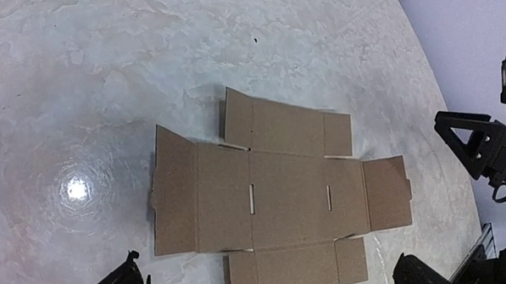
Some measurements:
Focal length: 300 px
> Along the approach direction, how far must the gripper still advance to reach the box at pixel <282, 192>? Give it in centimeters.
Around 19.3 cm to go.
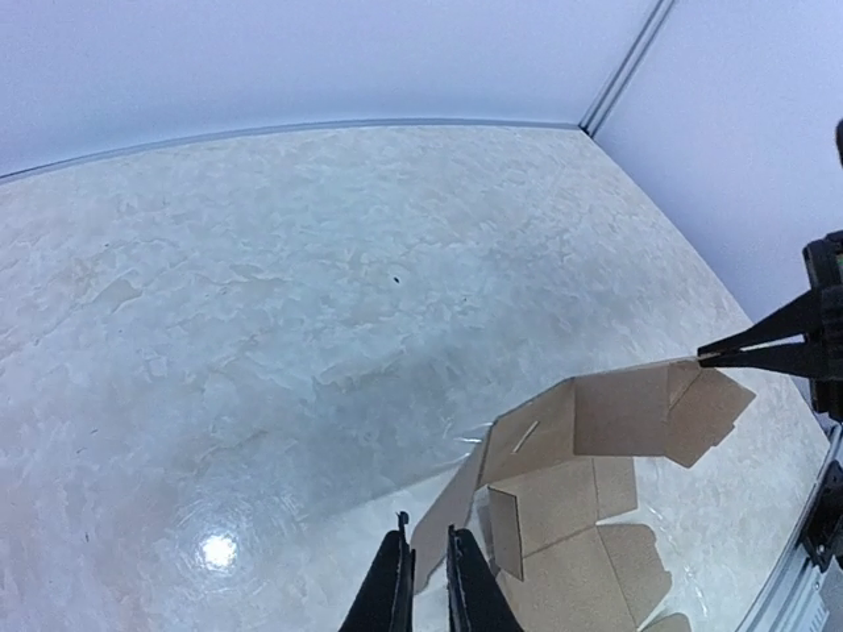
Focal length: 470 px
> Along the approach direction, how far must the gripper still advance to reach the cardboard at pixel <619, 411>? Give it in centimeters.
Around 11.0 cm to go.
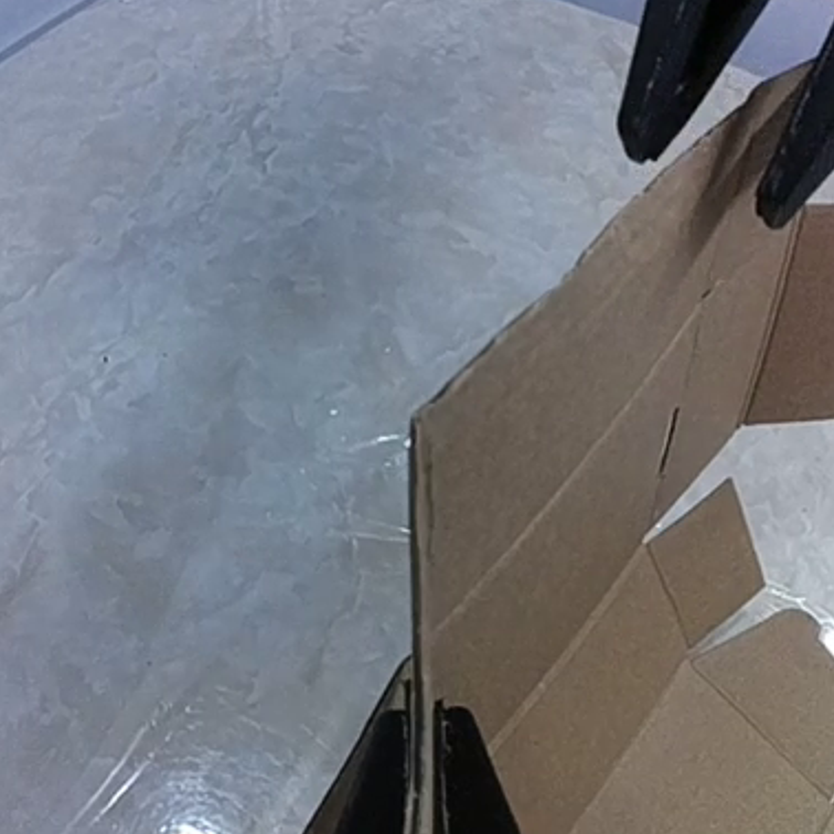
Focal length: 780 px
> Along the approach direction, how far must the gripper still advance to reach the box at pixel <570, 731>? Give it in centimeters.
Around 11.0 cm to go.
